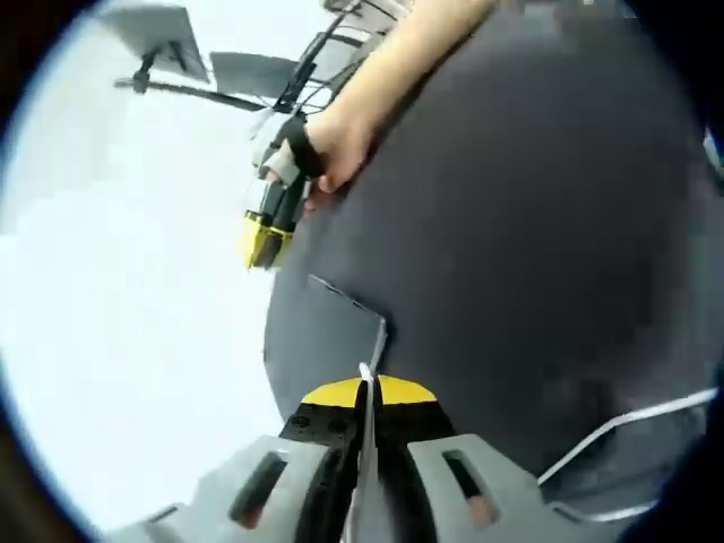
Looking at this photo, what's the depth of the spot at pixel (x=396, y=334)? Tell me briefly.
About 17.8 cm.
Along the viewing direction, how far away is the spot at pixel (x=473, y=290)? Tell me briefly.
13.0 cm, roughly.
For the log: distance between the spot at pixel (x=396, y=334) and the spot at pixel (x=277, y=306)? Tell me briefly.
Around 34.4 cm, point to point.
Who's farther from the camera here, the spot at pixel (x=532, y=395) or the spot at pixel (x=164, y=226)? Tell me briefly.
My answer is the spot at pixel (x=164, y=226).
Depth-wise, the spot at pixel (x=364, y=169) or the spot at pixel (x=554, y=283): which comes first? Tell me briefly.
The spot at pixel (x=554, y=283), by the look of it.
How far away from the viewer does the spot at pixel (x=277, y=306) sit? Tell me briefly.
Estimated at 45.5 cm.
